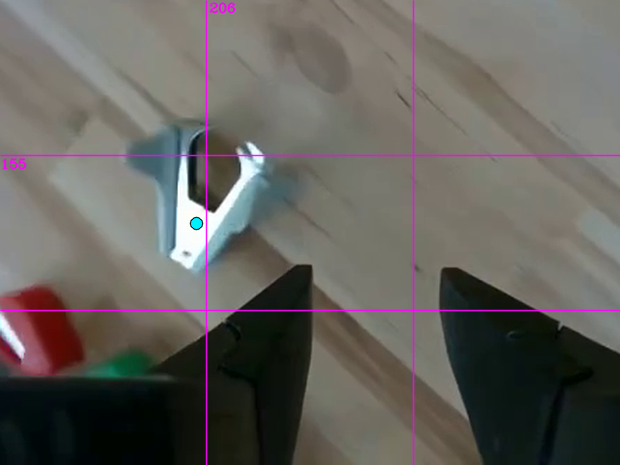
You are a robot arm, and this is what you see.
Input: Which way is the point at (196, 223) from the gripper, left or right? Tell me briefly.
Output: Left, as far as I can tell.
